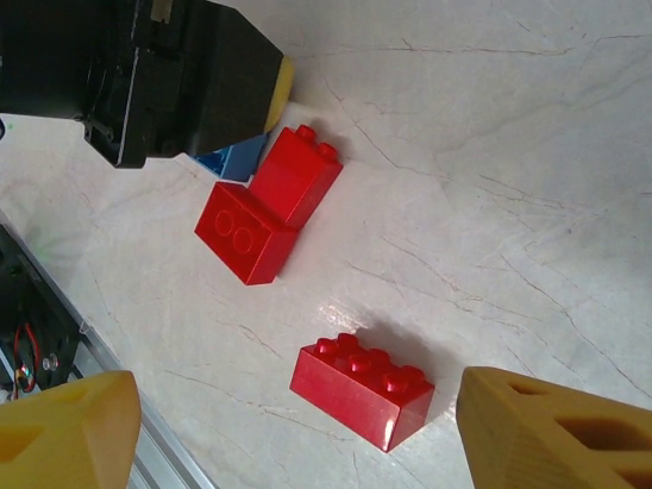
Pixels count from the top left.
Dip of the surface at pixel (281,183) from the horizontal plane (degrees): 1
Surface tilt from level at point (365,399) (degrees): 2
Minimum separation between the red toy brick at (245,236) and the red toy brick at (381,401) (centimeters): 4.5
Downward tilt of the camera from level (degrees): 56
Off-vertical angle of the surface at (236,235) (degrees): 89
